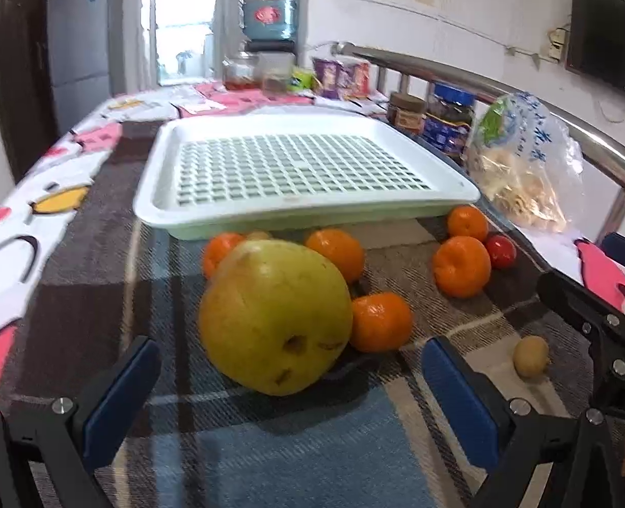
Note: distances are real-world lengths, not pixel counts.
- distance from pixel [343, 414] to pixel [482, 423]: 8.8 centimetres
- sensor-to-pixel [151, 114] distance: 53.5 centimetres
- less depth (pixel [290, 262] vs pixel [384, 320]): pixel [290, 262]
- nearest pick (pixel [439, 431], pixel [372, 193]): pixel [439, 431]
